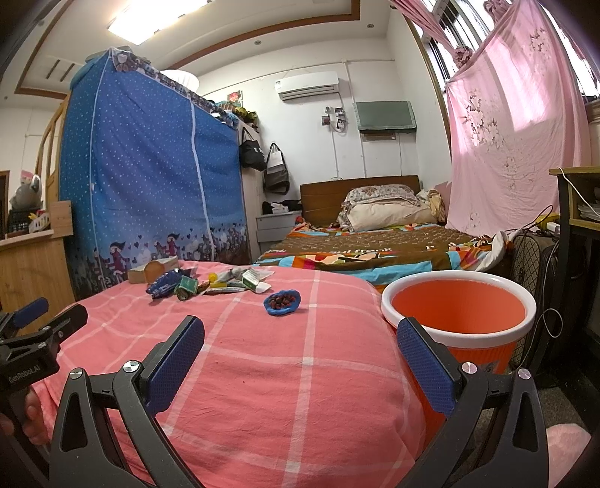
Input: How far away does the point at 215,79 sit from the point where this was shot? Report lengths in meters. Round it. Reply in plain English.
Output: From where the picture was taken, the point at 215,79 is about 2.72m away.
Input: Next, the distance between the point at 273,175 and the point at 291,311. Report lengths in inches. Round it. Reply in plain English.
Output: The direct distance between the point at 273,175 and the point at 291,311 works out to 104in.
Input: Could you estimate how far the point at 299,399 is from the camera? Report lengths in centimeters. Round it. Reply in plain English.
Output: Looking through the camera, the point at 299,399 is about 16cm away.
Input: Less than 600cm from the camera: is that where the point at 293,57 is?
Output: Yes
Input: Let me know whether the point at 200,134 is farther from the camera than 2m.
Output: No
